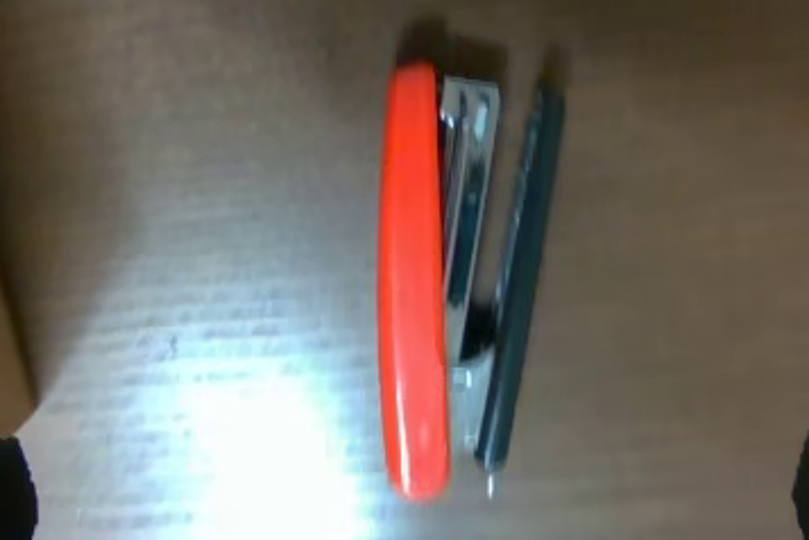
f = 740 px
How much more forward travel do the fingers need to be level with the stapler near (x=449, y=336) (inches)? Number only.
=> 3.3
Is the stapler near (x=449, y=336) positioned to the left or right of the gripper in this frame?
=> right
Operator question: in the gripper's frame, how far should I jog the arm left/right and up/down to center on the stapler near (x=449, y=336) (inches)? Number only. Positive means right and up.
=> 0.6, -1.2
